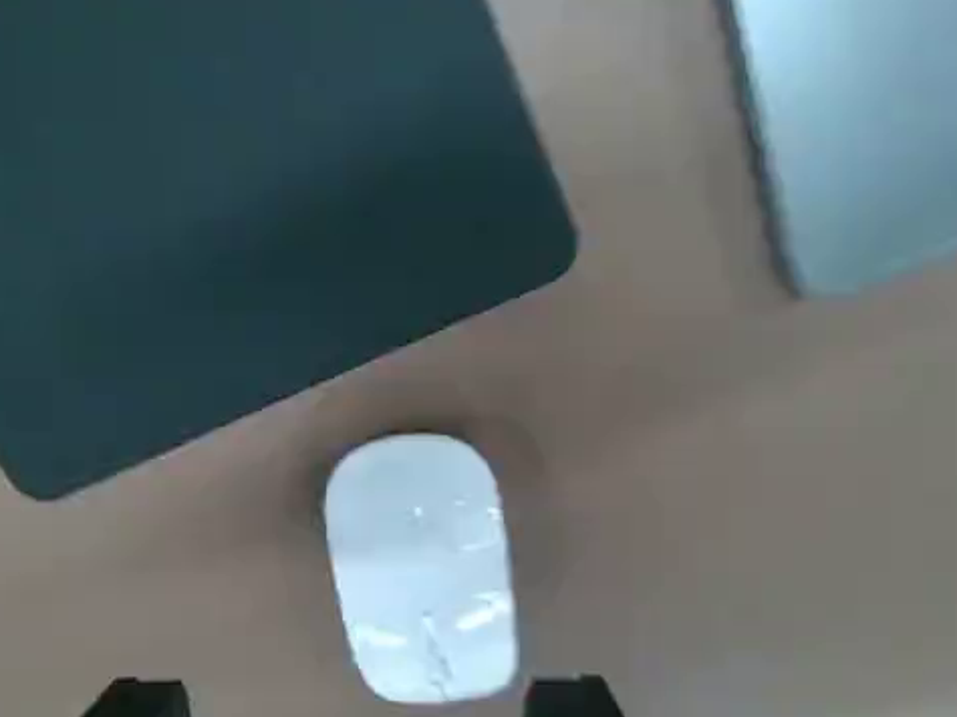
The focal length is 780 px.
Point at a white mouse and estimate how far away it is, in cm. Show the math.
Position in the image: (414, 502)
Edges: (334, 580), (506, 557)
Span in the image = √((506 - 334)² + (580 - 557)²) = 174 px
Actual span ≈ 5.8 cm
Distance = focal length · actual span / span in the image = 780 · 5.8 / 174 = 26.0 cm
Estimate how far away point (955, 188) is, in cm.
21.5
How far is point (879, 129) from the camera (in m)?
0.209
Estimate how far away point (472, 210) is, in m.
0.227
